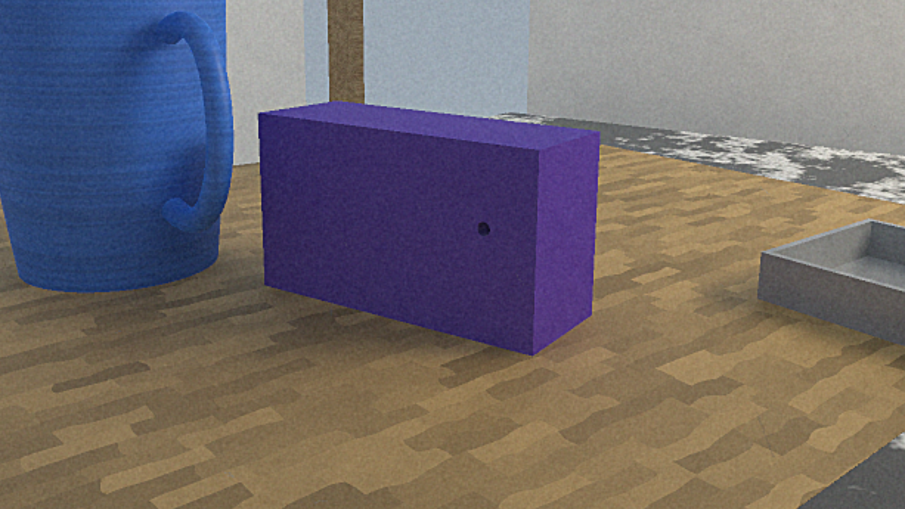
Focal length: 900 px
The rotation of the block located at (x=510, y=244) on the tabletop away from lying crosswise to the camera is 34°.
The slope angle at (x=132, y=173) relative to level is 85°.
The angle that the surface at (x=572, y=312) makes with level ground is 90°.
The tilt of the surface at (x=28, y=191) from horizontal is 85°.
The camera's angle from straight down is 73°.
